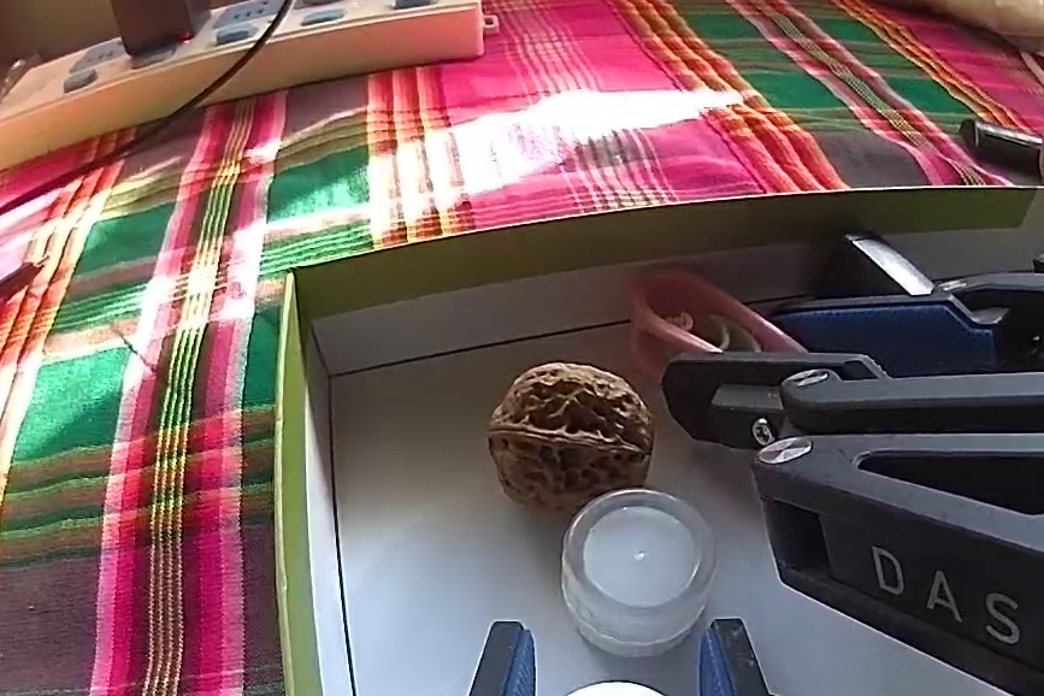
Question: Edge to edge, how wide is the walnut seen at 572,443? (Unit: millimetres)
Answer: Somewhere near 30 millimetres.

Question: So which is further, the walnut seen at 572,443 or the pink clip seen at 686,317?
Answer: The pink clip.

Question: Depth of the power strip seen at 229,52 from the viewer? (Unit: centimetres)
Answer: Approximately 25.2 centimetres.

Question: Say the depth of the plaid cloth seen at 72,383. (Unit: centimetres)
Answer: 16.9 centimetres, roughly.

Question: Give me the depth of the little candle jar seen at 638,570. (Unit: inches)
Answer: The camera is 5.0 inches from the little candle jar seen at 638,570.

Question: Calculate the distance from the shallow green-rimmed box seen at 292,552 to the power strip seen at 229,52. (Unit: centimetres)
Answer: It's about 26.1 centimetres.

